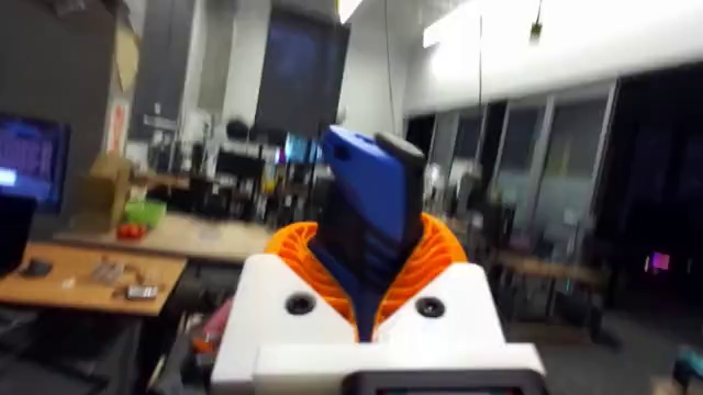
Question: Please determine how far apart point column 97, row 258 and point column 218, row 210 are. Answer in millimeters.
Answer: Around 1346 millimeters.

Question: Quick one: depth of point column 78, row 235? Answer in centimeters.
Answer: About 201.8 centimeters.

